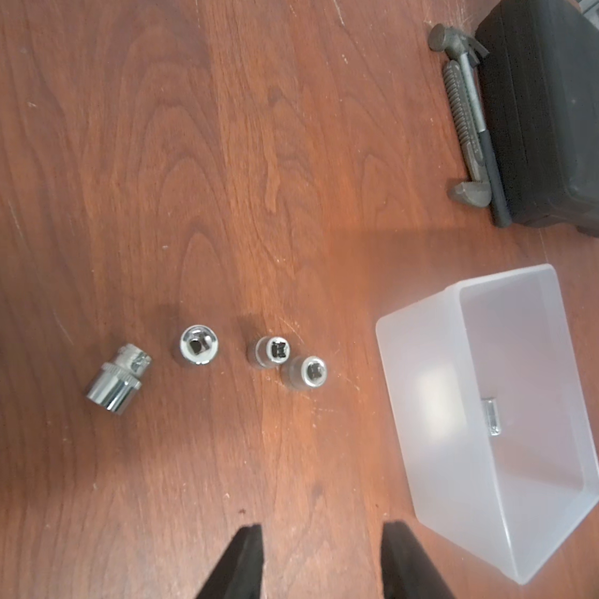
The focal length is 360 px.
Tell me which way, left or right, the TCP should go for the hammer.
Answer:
right
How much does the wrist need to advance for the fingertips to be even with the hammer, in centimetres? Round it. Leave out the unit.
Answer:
32
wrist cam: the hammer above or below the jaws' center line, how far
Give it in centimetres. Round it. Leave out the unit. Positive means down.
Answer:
-16
